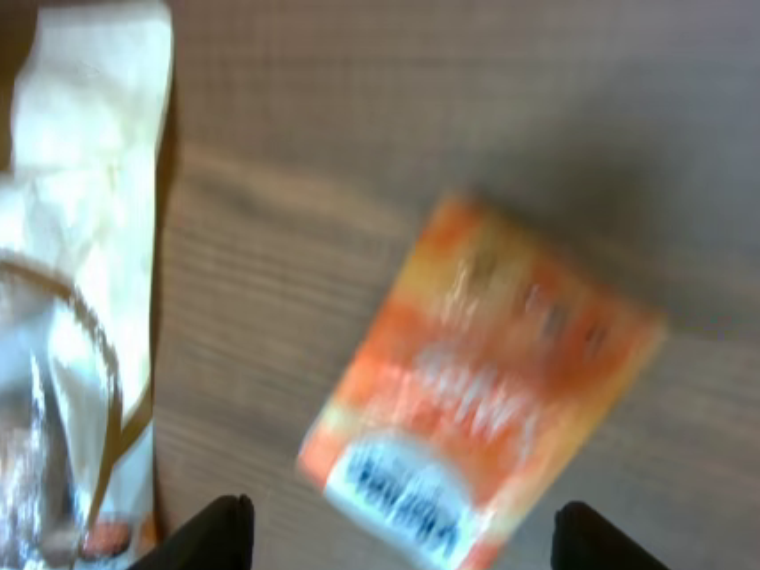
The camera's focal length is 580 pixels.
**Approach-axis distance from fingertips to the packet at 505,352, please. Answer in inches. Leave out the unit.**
1.4

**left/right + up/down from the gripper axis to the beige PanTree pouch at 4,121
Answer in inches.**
left 4.4 and up 2.2

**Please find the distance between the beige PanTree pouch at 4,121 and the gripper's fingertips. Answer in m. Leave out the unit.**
0.155

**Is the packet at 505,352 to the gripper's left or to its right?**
right

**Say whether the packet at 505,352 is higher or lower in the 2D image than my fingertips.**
higher

